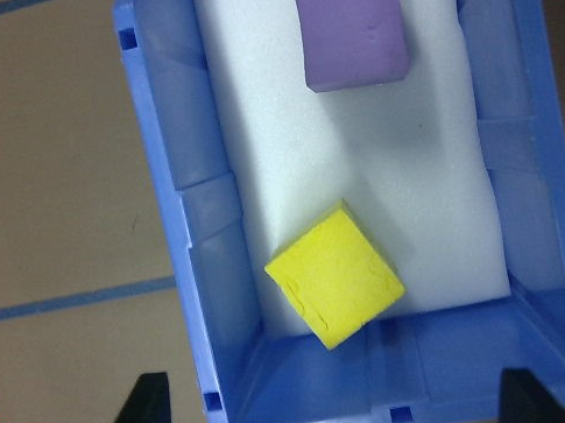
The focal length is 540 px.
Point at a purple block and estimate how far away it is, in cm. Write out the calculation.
Location: (348, 8)
Endpoints: (302, 33), (402, 19)
Span in pixels = sqrt((402 - 302)^2 + (33 - 19)^2) = 101 px
Physical span ≈ 5.6 cm
Distance = focal length * physical span / span in pixels = 540 * 5.6 / 101 = 29.9 cm
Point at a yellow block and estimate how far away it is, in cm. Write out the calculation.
Location: (333, 276)
Endpoints: (303, 234), (369, 320)
Span in pixels = sqrt((369 - 303)^2 + (320 - 234)^2) = 108 px
Physical span ≈ 6.2 cm
Distance = focal length * physical span / span in pixels = 540 * 6.2 / 108 = 31.0 cm
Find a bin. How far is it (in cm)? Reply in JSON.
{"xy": [410, 372], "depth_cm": 29.6}
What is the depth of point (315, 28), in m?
0.305
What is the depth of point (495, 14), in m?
0.276
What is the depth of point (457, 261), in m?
0.361
